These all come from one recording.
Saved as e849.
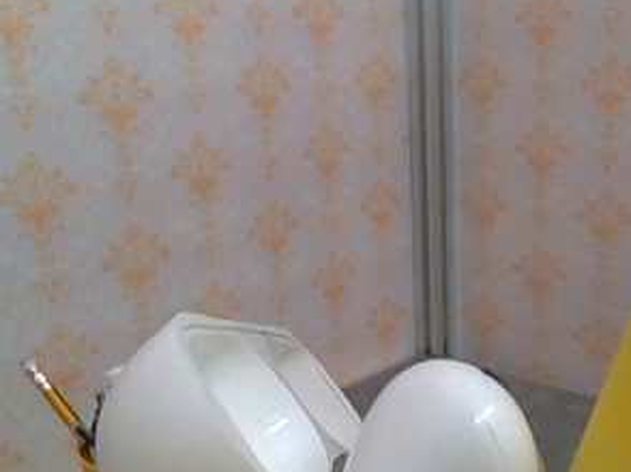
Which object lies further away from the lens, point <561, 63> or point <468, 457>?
point <561, 63>
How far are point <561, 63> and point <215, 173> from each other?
around 33.5 cm
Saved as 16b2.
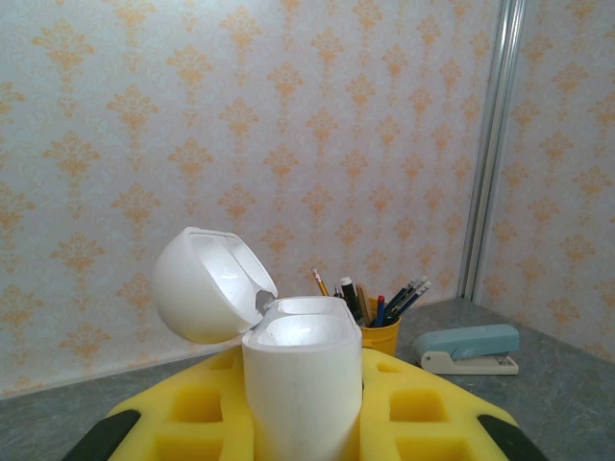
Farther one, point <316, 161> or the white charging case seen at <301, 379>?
point <316, 161>
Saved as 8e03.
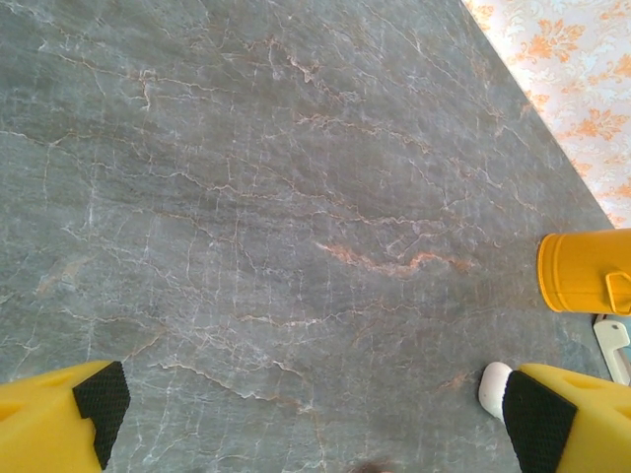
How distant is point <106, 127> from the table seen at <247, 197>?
around 8.1 cm
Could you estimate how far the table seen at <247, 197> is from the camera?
around 23.0 cm
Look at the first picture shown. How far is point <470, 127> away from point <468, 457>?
around 83.6 cm
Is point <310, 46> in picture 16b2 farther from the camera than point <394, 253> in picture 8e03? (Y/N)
Y
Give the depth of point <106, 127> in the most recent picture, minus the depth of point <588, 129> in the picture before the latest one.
-47.7 cm
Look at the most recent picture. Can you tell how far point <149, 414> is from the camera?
around 18.8 cm
